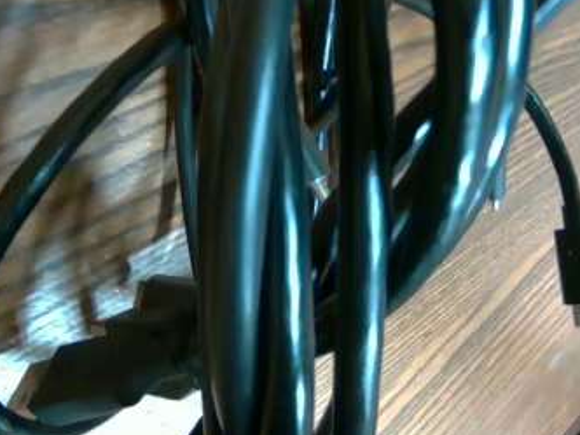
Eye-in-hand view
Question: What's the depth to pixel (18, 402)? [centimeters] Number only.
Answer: 11.7

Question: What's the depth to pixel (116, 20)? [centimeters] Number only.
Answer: 11.1

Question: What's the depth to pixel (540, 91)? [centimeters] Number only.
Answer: 22.2

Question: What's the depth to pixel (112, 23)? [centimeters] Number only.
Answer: 11.1

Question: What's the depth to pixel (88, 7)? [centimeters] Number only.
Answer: 10.7

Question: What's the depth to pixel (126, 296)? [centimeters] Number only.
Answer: 13.1

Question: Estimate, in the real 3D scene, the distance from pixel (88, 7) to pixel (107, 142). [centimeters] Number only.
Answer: 2.6

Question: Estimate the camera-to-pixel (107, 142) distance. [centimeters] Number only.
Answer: 11.7

